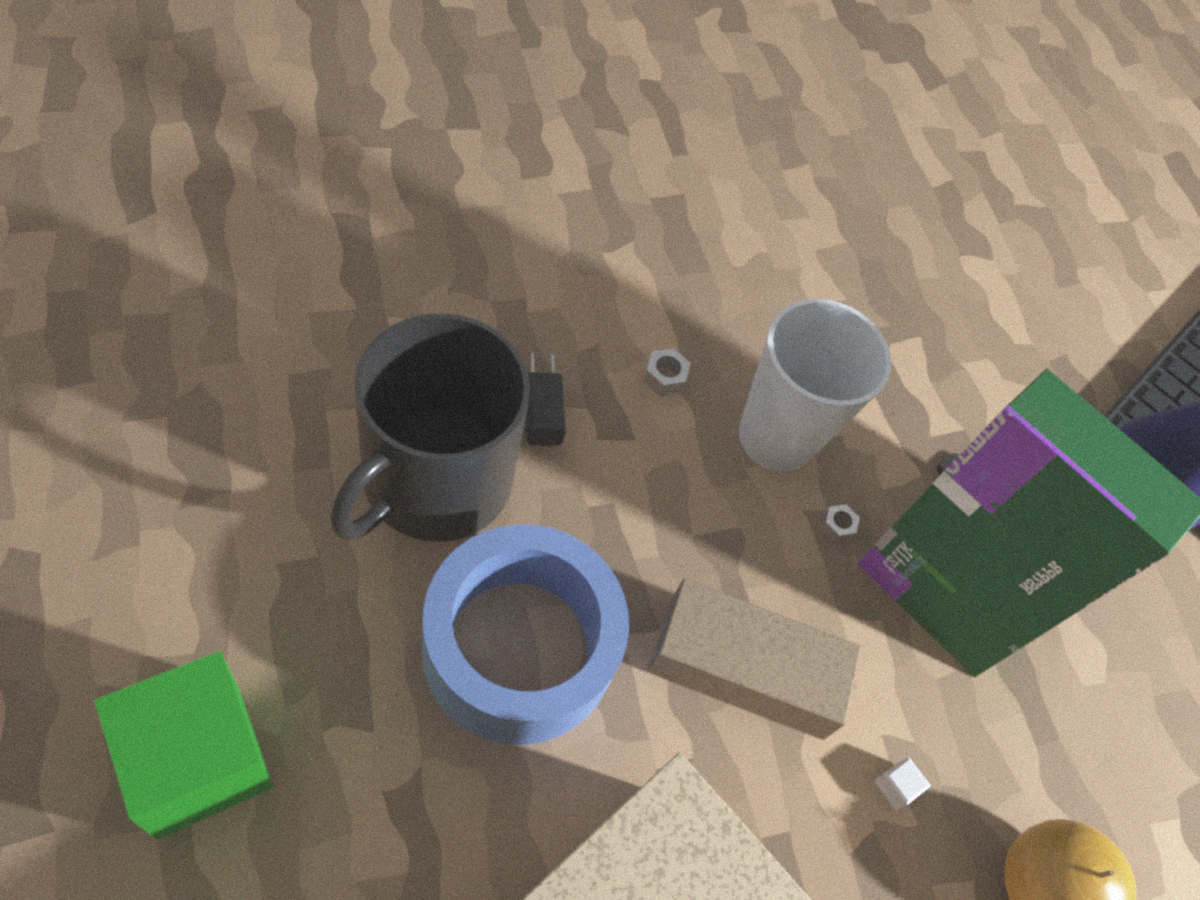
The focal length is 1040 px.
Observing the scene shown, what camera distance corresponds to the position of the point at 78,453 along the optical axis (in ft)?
1.920

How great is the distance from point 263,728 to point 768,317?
0.411 meters

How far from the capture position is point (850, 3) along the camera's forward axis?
2.940 ft

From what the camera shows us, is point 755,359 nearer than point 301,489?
No

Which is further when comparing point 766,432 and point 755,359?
point 755,359

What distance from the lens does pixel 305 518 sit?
588 mm

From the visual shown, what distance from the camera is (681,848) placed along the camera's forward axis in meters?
0.453

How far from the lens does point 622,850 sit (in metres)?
0.449

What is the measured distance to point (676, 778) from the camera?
0.468m

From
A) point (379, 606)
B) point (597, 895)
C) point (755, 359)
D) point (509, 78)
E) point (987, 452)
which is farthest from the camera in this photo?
point (509, 78)

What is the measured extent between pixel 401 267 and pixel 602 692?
0.317 metres

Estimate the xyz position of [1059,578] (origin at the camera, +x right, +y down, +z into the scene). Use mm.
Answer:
(224, 63, 507)

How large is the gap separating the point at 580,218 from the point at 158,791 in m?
0.452

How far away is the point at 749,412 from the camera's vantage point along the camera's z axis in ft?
2.066

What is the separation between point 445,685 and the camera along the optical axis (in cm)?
51.1

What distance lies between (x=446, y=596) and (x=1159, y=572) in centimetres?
45.3

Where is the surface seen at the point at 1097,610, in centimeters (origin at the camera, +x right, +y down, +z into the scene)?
(30.6, 9.9, 64.0)
